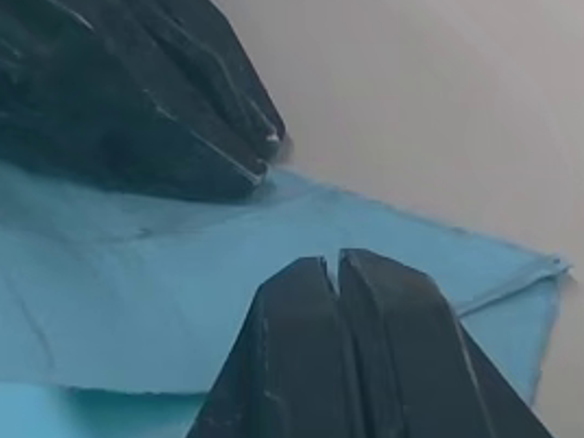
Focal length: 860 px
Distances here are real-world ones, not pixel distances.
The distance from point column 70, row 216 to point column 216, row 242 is 19 mm.
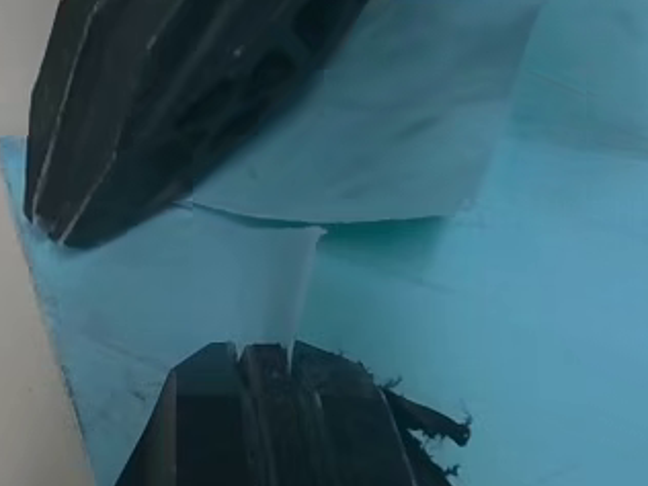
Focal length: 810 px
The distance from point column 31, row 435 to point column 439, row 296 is 54 mm.
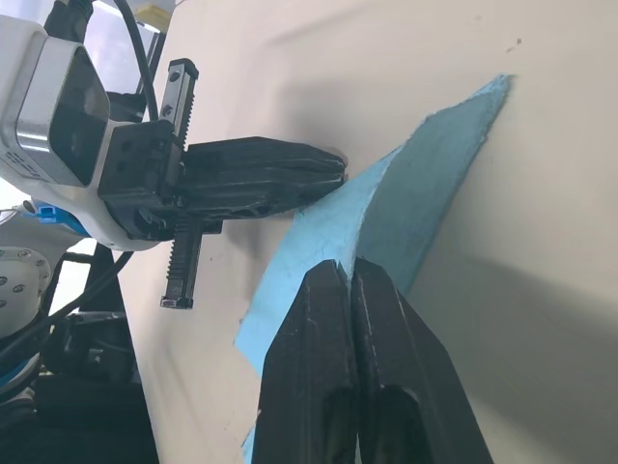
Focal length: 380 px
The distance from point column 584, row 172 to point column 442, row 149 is 34 mm.
